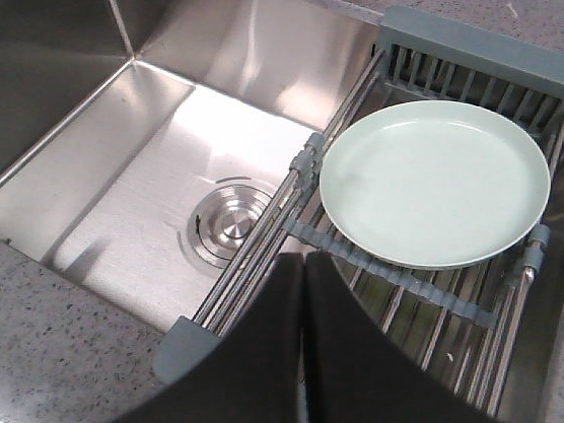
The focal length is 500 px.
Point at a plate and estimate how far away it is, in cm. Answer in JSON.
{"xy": [435, 184], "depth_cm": 43.5}
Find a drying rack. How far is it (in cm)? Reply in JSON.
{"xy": [461, 315], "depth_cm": 38.9}
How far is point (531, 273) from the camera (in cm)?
34.1
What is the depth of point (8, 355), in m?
0.297
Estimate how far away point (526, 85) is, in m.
0.446
